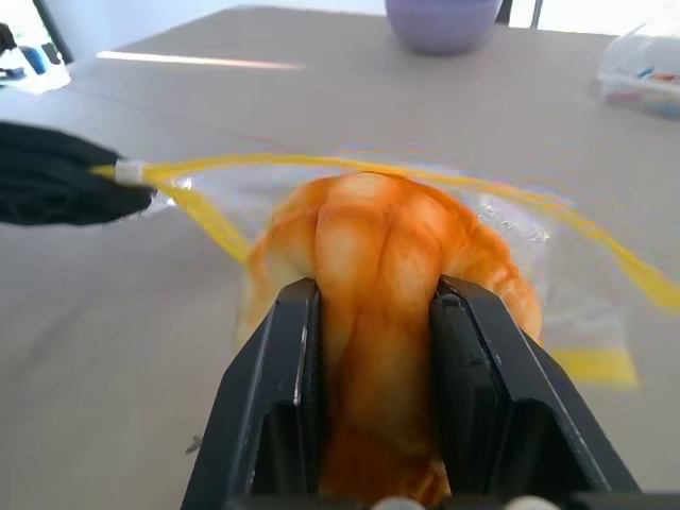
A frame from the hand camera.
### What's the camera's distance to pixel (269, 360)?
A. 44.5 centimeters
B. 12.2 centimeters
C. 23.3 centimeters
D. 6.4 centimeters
D. 6.4 centimeters

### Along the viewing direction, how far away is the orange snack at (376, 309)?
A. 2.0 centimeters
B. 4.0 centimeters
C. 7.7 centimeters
C. 7.7 centimeters

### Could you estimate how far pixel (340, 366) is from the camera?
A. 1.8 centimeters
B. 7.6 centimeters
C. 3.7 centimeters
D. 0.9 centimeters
B. 7.6 centimeters

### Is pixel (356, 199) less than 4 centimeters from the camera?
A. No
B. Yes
A. No

